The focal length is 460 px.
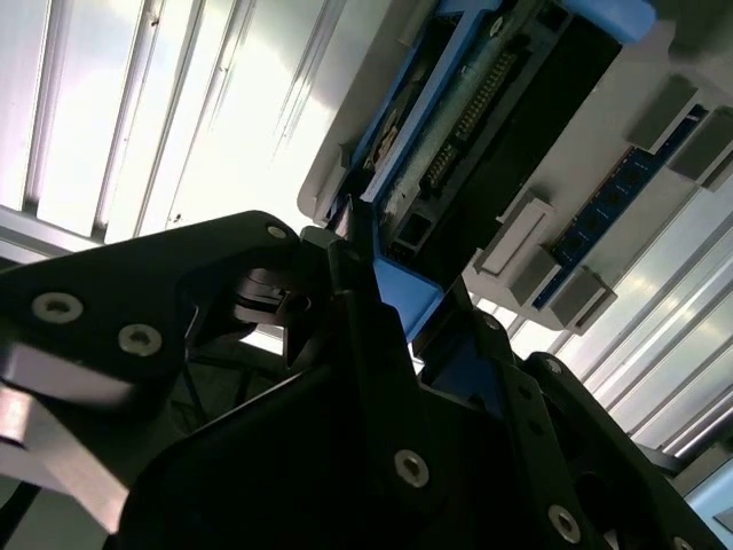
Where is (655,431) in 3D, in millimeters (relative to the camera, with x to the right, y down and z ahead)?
(250, 137, 386)

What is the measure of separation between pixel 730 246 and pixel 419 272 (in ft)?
0.941

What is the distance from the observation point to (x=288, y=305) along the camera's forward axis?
0.112 m

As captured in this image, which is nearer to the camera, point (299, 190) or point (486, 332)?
point (486, 332)

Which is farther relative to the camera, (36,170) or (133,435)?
(36,170)

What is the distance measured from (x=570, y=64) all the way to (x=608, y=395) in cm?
33.6

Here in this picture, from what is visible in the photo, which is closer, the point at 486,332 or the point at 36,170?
the point at 486,332

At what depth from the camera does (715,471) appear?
360 millimetres

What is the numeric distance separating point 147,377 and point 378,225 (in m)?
0.091

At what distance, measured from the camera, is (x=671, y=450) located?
0.398 metres

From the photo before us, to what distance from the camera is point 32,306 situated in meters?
0.065

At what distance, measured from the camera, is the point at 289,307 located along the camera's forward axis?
113mm

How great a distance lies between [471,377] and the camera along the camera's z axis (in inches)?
4.38

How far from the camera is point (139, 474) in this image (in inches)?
2.39

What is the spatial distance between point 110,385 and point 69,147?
0.247m

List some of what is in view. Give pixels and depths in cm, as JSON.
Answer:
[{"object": "disk", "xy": [458, 127], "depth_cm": 11.9}]

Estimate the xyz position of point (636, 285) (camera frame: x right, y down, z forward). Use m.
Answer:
(0.188, 0.010, 0.312)

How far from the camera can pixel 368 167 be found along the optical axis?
0.198m
